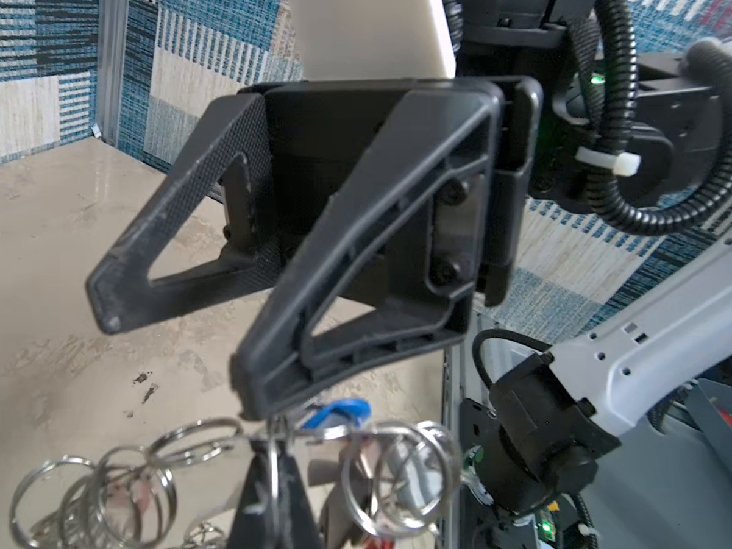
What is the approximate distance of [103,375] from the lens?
366mm

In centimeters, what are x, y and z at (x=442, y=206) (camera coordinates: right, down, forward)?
(1.8, -1.7, 11.1)

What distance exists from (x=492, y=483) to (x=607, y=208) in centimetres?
31.3

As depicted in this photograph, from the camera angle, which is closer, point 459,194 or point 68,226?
point 459,194

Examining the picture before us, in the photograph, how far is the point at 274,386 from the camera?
0.07 metres

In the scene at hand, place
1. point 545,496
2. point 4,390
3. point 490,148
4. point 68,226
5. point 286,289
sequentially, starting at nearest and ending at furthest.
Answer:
point 286,289 < point 490,148 < point 4,390 < point 545,496 < point 68,226

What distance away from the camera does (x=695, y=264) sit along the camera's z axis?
385 millimetres

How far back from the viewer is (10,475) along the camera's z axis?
0.28 meters

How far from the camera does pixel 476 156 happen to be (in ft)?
0.34

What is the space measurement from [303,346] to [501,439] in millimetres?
408

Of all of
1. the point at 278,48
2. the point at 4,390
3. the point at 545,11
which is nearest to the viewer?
the point at 545,11

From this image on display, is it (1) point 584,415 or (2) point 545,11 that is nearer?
(2) point 545,11

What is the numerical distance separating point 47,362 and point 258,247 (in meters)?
0.35

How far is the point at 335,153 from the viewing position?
0.13m

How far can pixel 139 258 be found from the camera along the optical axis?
3.60 inches

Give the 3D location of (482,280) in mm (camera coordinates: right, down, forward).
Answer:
(35, 1, 142)

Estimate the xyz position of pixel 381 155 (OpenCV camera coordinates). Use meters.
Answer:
(0.003, -0.025, 0.092)

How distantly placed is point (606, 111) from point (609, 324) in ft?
0.84

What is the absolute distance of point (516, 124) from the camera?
0.387ft

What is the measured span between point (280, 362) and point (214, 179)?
0.201ft

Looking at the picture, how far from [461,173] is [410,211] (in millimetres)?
18

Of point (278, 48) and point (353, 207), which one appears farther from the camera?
point (278, 48)

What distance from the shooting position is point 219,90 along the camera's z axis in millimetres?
660
